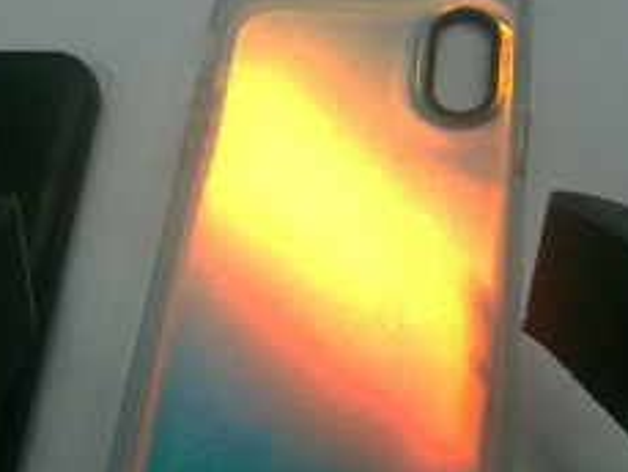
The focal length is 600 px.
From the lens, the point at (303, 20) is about 15.5 centimetres away.
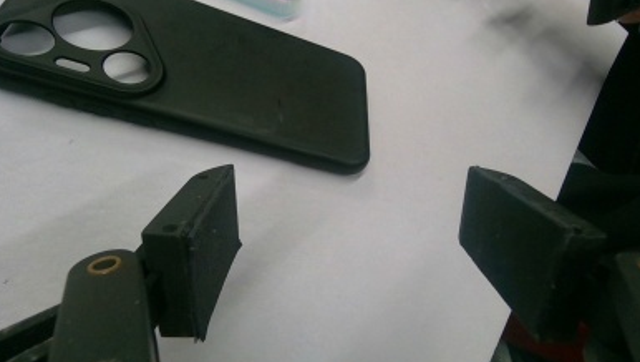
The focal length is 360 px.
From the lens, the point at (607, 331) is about 6.6 centimetres away.
